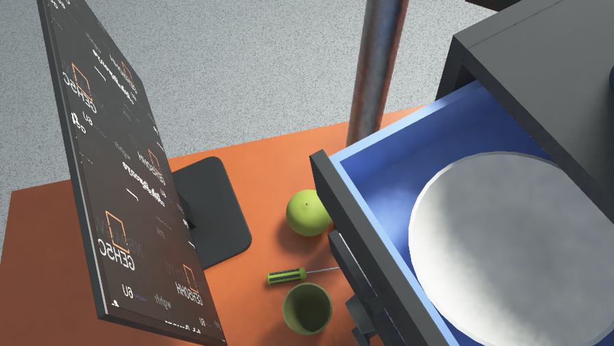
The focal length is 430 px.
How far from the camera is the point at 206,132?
189.2 cm

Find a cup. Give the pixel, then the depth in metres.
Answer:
[307,308], 0.731 metres

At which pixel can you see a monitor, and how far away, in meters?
[136, 189], 0.515 meters

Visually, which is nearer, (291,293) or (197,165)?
(291,293)

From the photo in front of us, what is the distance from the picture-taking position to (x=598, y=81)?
0.986 feet

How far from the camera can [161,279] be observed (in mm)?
463

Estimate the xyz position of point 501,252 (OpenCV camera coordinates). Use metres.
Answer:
(0.157, 0.064, 0.342)

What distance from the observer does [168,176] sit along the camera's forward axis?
28.23 inches

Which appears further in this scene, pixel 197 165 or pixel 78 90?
pixel 197 165

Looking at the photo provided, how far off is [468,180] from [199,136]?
1659 mm

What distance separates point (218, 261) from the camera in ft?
2.555

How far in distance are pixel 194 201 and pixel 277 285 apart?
23.4 centimetres

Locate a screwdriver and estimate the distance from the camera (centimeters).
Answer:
(291,275), 74.2 centimeters

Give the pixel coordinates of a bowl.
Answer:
[514,252]

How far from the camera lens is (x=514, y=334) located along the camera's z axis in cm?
30.3

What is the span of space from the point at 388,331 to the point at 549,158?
0.227 meters

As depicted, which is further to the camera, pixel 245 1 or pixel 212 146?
pixel 245 1

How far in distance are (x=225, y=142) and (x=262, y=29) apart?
0.662 m

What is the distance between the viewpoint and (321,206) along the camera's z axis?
0.739m

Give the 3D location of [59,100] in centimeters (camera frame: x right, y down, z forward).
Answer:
(-24.0, -7.0, 41.4)

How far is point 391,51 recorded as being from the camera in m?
0.439
